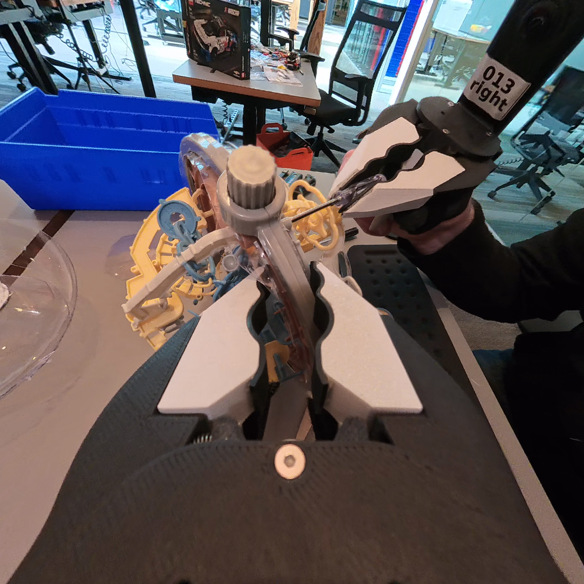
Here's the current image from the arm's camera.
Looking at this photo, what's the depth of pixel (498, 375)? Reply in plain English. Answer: The range from the camera to pixel (498, 375) is 17.3 inches.
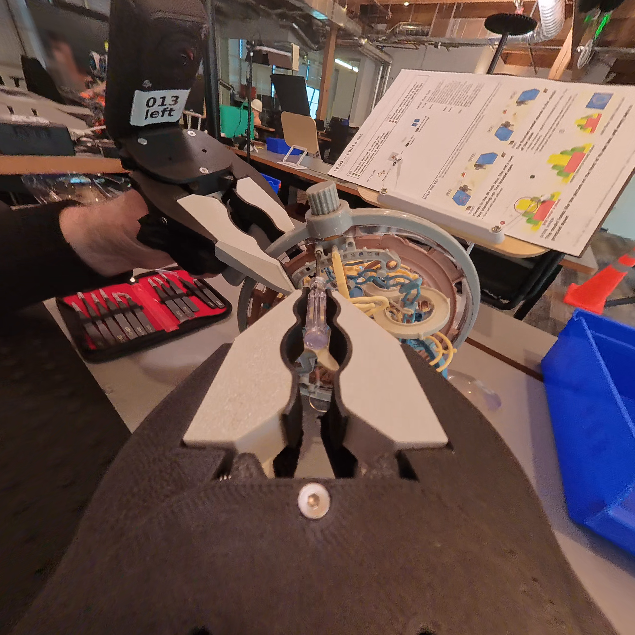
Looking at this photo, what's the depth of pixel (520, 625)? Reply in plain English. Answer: The range from the camera to pixel (520, 625) is 1.5 inches.
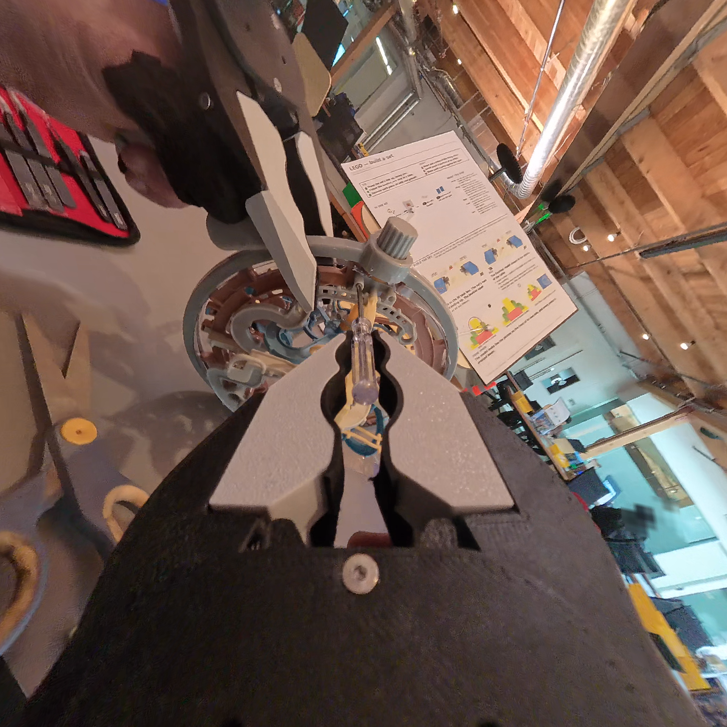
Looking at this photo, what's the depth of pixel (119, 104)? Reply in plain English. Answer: The range from the camera to pixel (119, 104) is 5.4 inches.
